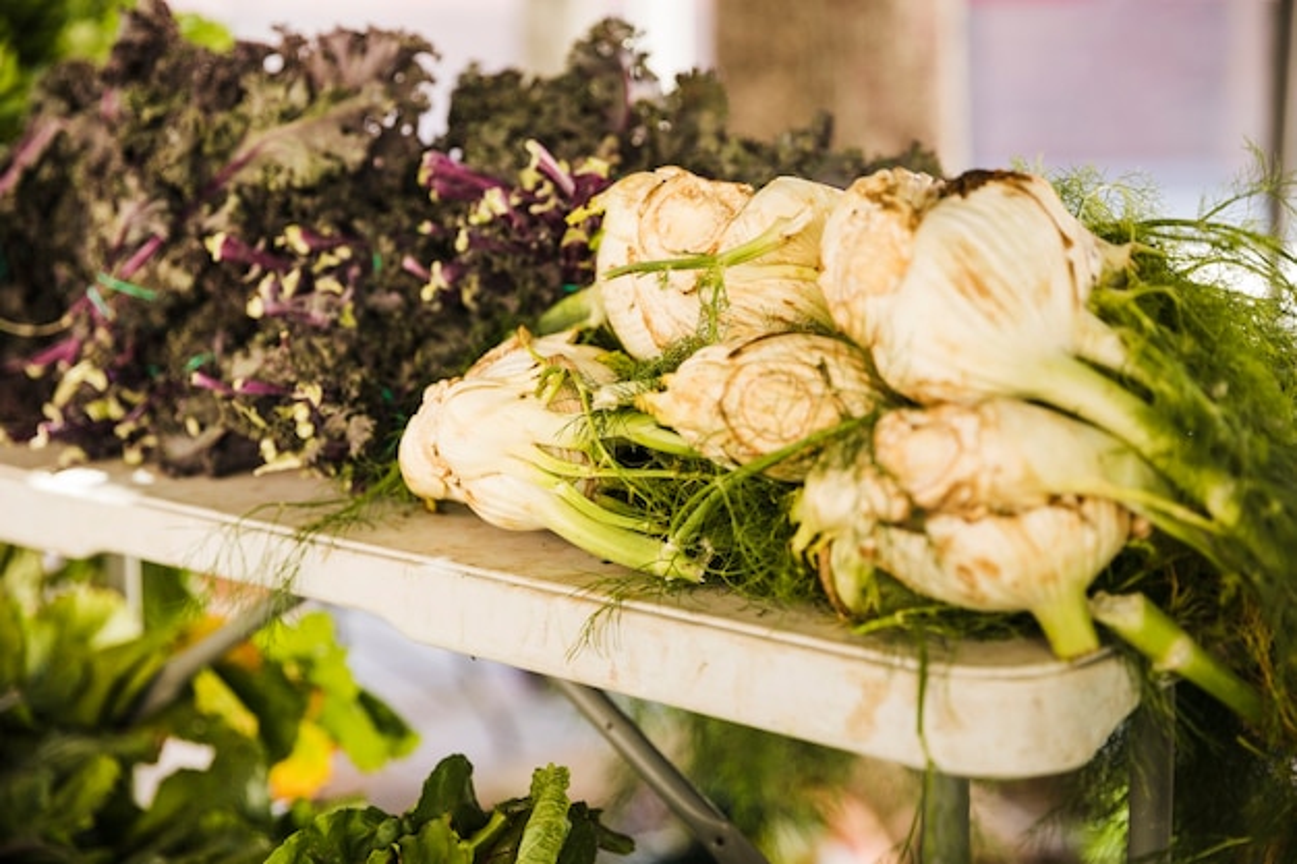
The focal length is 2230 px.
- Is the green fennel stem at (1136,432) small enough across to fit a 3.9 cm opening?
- Yes.
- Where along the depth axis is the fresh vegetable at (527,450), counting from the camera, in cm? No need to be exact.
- Approximately 130 cm.
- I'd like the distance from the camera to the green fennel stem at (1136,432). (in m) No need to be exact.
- Approximately 1.11 m.
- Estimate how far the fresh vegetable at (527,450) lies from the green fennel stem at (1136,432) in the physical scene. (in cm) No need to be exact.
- Approximately 36 cm.
